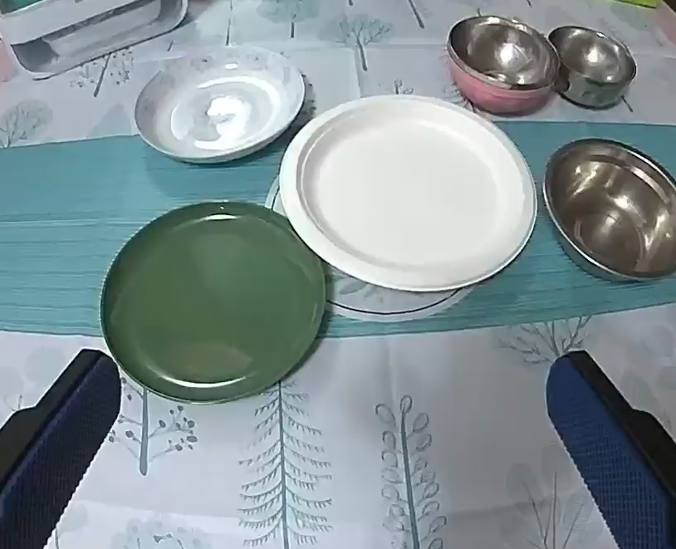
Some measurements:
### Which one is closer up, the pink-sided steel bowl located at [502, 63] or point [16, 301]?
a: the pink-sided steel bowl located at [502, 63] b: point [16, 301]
b

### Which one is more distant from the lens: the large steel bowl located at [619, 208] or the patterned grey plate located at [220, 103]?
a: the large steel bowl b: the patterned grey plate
b

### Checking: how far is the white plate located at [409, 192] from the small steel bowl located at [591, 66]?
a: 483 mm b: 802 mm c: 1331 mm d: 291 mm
d

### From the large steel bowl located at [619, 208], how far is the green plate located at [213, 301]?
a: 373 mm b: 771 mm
a

